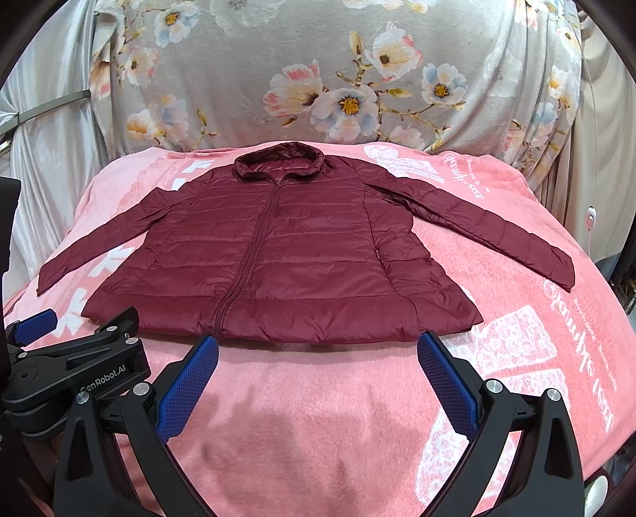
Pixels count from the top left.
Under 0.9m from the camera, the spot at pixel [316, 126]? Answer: Yep.
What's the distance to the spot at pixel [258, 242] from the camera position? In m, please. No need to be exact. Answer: Around 0.37m.
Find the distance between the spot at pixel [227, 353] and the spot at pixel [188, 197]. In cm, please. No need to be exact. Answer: About 44cm, straight-line.
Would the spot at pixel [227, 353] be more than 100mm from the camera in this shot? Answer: Yep.
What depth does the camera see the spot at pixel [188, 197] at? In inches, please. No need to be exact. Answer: Roughly 20in from the viewpoint.
